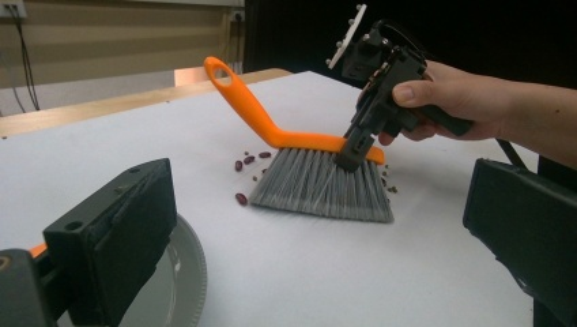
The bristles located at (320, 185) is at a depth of 289mm.
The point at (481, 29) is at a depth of 802mm.
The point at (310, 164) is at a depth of 295mm.
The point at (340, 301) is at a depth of 214mm.
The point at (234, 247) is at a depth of 241mm.
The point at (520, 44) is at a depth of 751mm.
